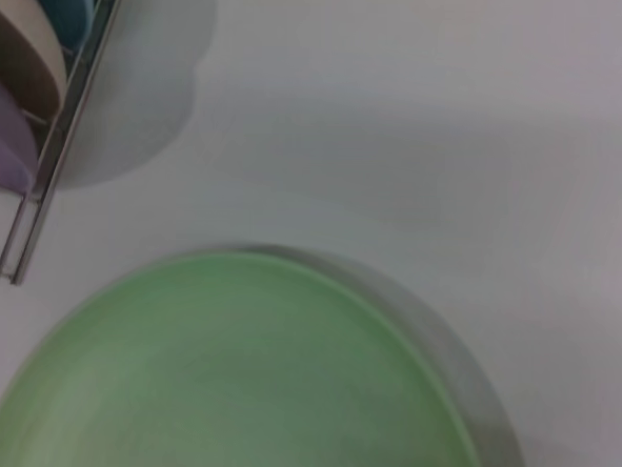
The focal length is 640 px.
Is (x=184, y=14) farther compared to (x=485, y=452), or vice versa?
(x=184, y=14)

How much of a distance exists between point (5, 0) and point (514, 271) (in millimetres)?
201

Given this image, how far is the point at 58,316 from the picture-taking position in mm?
307

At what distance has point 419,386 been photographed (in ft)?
0.78

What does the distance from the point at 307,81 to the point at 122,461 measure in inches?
7.29

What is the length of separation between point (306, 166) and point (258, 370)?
89 mm

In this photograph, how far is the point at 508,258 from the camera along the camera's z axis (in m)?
0.24

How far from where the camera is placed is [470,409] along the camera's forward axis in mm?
237

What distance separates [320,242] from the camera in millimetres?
269

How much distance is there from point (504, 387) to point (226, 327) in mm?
113

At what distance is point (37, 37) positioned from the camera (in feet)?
0.76

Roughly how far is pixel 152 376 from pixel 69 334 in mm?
42

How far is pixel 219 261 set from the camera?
26.6 centimetres

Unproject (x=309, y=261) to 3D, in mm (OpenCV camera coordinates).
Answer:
(0, 12, 269)

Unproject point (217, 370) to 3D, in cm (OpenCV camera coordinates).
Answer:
(-3.9, 5.8, 26.9)

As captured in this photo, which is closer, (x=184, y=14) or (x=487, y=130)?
(x=487, y=130)

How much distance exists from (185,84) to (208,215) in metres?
0.07

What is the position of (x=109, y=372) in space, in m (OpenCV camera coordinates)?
(-0.089, 0.062, 0.284)

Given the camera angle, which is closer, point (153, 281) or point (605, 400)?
point (605, 400)

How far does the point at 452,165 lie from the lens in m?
0.26

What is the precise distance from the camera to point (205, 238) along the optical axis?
28.8cm
